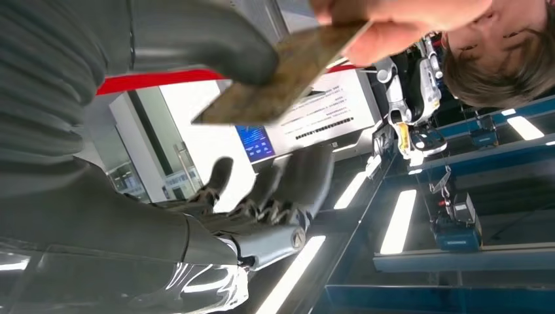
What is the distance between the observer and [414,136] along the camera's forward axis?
1978 millimetres

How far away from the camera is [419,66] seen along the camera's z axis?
1.791m

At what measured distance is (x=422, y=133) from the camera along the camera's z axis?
1.958m

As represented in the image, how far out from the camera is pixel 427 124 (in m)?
1.951

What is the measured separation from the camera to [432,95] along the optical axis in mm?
1823

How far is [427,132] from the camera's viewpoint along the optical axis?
1958mm

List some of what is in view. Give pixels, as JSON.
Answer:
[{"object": "card", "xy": [286, 74]}]
